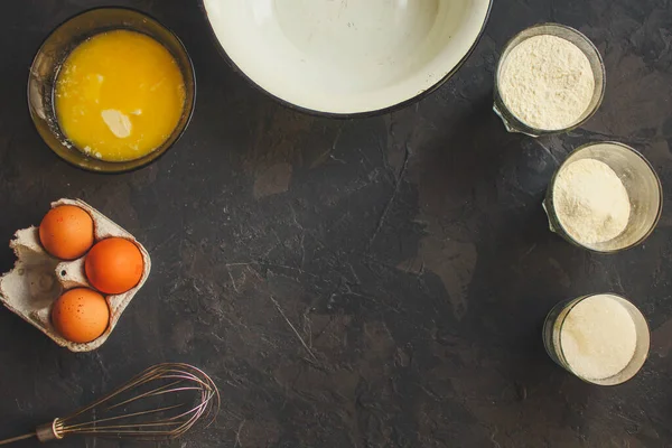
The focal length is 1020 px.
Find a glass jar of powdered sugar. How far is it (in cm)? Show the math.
Location: (604, 197)
Endpoints: (543, 206), (662, 189)
Apparent size = √((662 - 543)² + (206 - 189)²) = 120 px
Actual size ≈ 9.3 cm
Depth = focal length × actual size / apparent size = 1020 × 9.3 / 120 = 79.0 cm
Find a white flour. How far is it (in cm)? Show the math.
Location: (547, 82)
Endpoints: (512, 49), (581, 114)
Apparent size = √((581 - 512)² + (114 - 49)²) = 95 px
Actual size ≈ 7.4 cm
Depth = focal length × actual size / apparent size = 1020 × 7.4 / 95 = 79.5 cm
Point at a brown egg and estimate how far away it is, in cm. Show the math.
Location: (114, 266)
Endpoints: (85, 270), (142, 260)
Apparent size = √((142 - 85)² + (270 - 260)²) = 58 px
Actual size ≈ 4.3 cm
Depth = focal length × actual size / apparent size = 1020 × 4.3 / 58 = 75.6 cm
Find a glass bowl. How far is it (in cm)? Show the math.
Location: (59, 55)
Endpoints: (39, 131), (162, 26)
Apparent size = √((162 - 39)² + (131 - 26)²) = 162 px
Actual size ≈ 12.7 cm
Depth = focal length × actual size / apparent size = 1020 × 12.7 / 162 = 80.0 cm
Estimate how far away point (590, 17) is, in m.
0.823
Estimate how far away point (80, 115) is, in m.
0.800
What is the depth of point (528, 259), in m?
0.820
